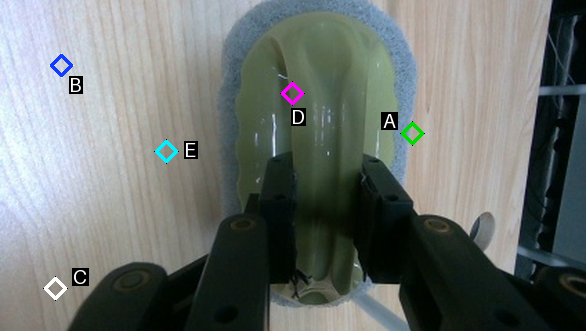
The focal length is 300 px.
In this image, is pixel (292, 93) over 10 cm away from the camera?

Nope.

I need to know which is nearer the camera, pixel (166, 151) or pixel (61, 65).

Pixel (61, 65).

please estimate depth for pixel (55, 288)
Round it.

15 cm.

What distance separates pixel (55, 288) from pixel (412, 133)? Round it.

25 cm.

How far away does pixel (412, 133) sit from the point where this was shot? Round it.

25 cm.

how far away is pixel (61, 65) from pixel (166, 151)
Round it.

6 cm.

